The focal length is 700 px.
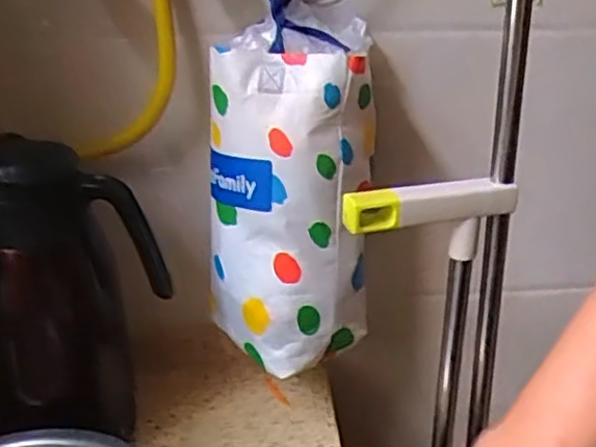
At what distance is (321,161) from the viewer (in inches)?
22.75

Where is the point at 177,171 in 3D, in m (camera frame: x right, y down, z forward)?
(-0.126, -0.055, 0.740)

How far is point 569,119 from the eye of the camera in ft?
2.353

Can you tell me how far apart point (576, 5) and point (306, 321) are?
15.37 inches

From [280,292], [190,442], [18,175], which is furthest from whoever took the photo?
[190,442]

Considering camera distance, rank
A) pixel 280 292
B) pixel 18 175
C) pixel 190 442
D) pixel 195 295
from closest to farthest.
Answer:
1. pixel 18 175
2. pixel 280 292
3. pixel 190 442
4. pixel 195 295

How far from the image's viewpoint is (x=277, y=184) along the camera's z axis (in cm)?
57.8

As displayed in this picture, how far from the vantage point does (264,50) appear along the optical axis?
0.576 m

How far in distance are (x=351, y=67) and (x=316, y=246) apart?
0.155 m

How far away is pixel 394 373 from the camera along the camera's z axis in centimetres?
83.7

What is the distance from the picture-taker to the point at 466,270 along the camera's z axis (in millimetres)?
568

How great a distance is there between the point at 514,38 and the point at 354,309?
28.2 cm

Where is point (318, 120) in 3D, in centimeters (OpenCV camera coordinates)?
(1.7, -8.4, 57.0)

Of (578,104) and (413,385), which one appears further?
(413,385)

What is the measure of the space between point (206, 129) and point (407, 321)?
32.0cm

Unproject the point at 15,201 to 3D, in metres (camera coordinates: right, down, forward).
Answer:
(-0.220, -0.017, 0.557)

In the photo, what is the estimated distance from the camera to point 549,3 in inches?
25.23

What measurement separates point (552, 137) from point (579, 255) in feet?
0.490

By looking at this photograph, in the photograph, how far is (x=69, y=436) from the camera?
57.3 cm

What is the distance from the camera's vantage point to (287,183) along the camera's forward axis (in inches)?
22.70

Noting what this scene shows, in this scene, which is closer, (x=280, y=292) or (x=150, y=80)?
(x=280, y=292)

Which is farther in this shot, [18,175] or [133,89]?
[133,89]

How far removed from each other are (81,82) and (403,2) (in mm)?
327
